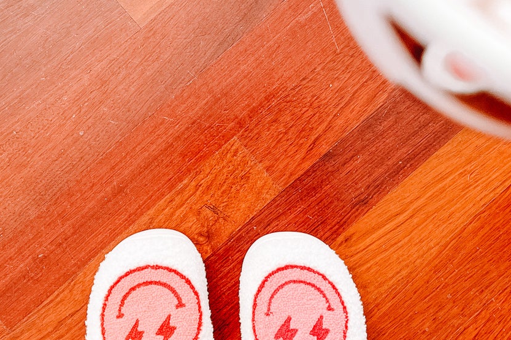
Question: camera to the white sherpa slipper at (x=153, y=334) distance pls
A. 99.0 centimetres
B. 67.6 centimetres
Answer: A

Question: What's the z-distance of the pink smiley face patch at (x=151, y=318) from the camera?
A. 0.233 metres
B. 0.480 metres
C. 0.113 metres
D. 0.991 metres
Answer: D

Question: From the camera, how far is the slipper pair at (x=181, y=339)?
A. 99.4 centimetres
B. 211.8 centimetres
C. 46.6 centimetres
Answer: A

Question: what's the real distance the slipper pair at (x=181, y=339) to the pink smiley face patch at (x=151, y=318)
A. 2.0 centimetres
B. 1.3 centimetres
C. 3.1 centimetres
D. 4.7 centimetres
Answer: C

